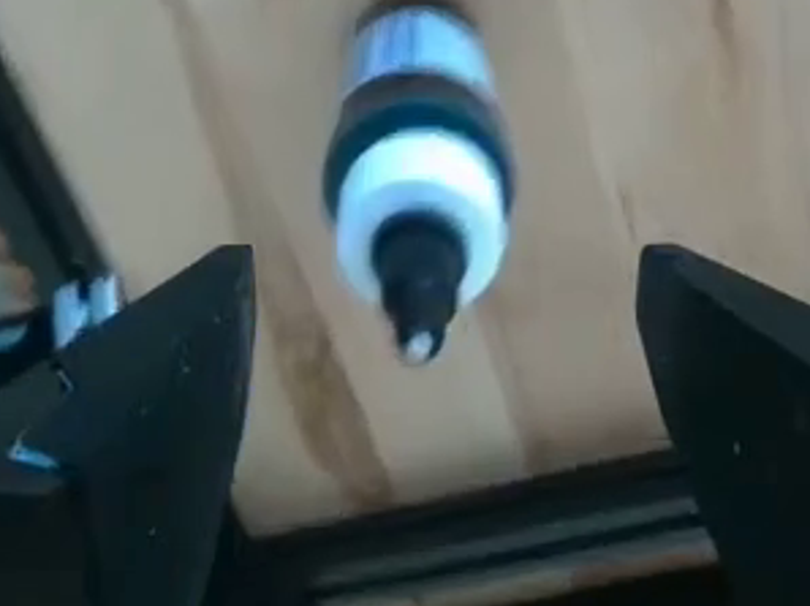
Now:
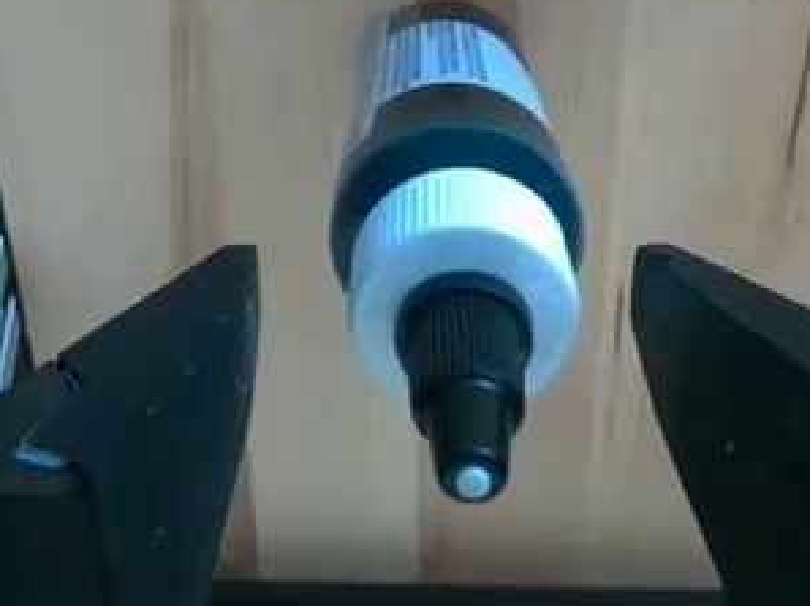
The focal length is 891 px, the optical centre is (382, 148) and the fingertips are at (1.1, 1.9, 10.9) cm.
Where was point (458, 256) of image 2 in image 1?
[403, 200]
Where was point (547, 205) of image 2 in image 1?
[476, 143]
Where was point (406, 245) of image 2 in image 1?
[366, 200]
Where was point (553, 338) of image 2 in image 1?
[487, 245]
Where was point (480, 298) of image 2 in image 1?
[423, 225]
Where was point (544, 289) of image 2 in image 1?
[475, 209]
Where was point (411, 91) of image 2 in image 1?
[363, 85]
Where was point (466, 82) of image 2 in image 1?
[399, 70]
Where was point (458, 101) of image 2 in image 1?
[395, 85]
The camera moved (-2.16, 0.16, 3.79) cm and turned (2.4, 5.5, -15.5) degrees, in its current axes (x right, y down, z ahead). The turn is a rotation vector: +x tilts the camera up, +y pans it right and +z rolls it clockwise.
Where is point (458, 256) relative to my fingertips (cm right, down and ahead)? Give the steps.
Same point in image 1: (403, 200)
Lens distortion: small
Corrected for the turn = (403, 200) rotated by (-2.4, -5.5, 15.5) degrees = (298, 230)
Disparity in x = 298 - 458 = -160 px
Pixels from centre = 298 - 382 = -84 px
Depth = (focal length * move right - pixels from centre * move ahead) / disparity = (891 * (-2.16) - (-84) * 3.79) / (-160) = (-1924.56 - (-318.36)) / (-160) = -1606.2 / (-160) = 10.0 cm
Right of the camera = (x - centre x) * depth / focal length = (458 - 382) * 10.0 / 891 = 0.9 cm
Down from the camera = (y - centre y) * depth / focal length = (256 - 148) * 10.0 / 891 = 1.2 cm
Offset = (right, down, depth) - fingertips = (0.9, 1.2, 10.0) - (1.1, 1.9, 10.9) = (-0.2, -0.7, -0.9) cm
Between the fingers? yes
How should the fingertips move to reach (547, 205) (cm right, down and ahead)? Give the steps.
Same point in image 1: (476, 143)
Lens distortion: small
Corrected for the turn = (476, 143) rotated by (-2.4, -5.5, 15.5) degrees = (384, 194)
Disparity in x = 384 - 547 = -163 px
Pixels from centre = 384 - 382 = 2 px
Depth = (focal length * move right - pixels from centre * move ahead) / disparity = (891 * (-2.16) - 2 * 3.79) / (-163) = (-1924.56 - 7.58) / (-163) = -1932.14 / (-163) = 11.9 cm
Right of the camera = (x - centre x) * depth / focal length = (547 - 382) * 11.9 / 891 = 2.2 cm
Down from the camera = (y - centre y) * depth / focal length = (205 - 148) * 11.9 / 891 = 0.8 cm
Offset = (right, down, depth) - fingertips = (2.2, 0.8, 11.9) - (1.1, 1.9, 10.9) = (1.1, -1.1, 1.0) cm
Between the fingers? maybe
